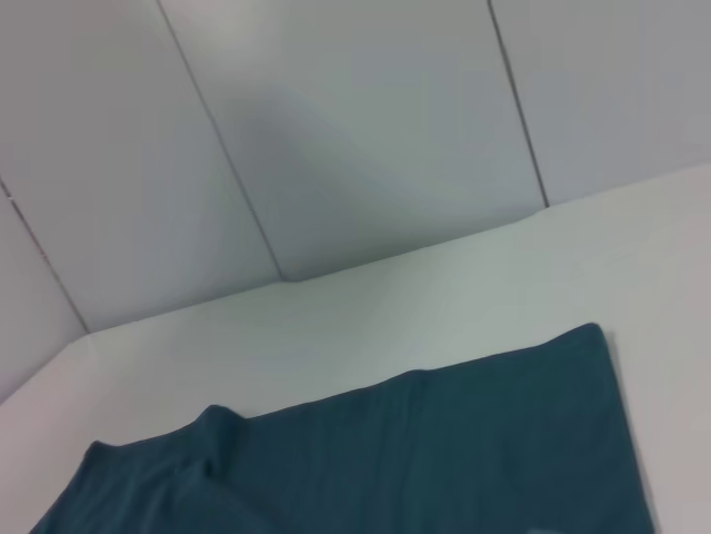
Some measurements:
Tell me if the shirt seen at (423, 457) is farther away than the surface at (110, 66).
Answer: No.
